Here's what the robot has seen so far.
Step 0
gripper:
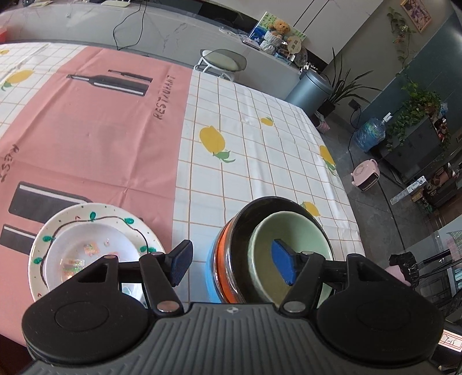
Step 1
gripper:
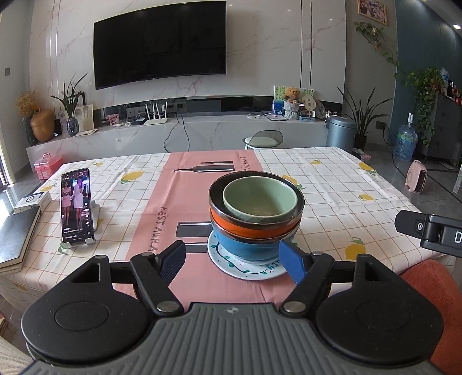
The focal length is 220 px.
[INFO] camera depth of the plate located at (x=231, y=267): 279 millimeters
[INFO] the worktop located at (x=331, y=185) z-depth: 511 millimeters
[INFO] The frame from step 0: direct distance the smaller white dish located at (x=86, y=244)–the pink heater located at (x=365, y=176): 1598 millimeters
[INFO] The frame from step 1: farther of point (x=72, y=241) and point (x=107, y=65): Point (x=107, y=65)
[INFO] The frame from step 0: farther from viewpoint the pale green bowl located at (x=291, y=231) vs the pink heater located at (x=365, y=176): The pink heater
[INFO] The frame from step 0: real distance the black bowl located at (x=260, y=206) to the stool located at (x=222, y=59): 1096 millimeters
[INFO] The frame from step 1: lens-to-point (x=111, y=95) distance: 1587 millimeters
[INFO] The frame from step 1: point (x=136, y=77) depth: 1460 millimeters
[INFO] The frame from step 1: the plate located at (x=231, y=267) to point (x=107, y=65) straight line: 1906 millimeters
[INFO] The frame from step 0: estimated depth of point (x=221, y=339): 46 millimeters
